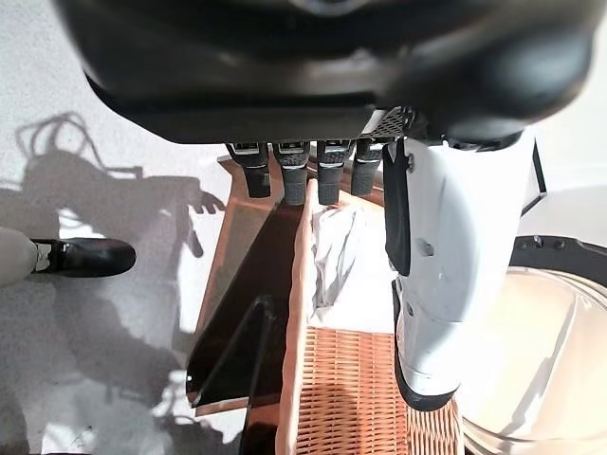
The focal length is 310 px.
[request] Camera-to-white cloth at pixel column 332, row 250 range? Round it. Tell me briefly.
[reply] That's 0.31 meters.
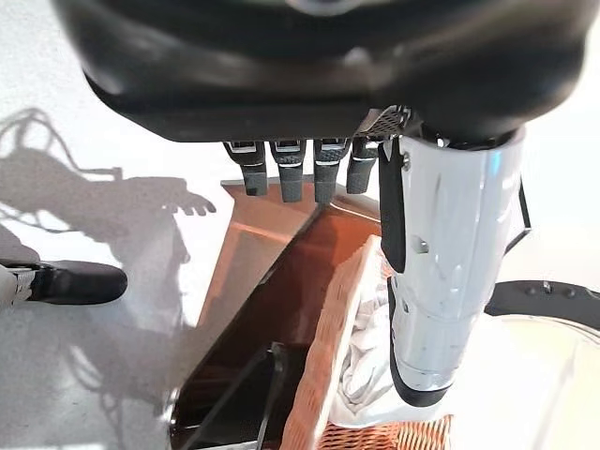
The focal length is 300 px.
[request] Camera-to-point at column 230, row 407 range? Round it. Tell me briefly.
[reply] That's 0.39 meters.
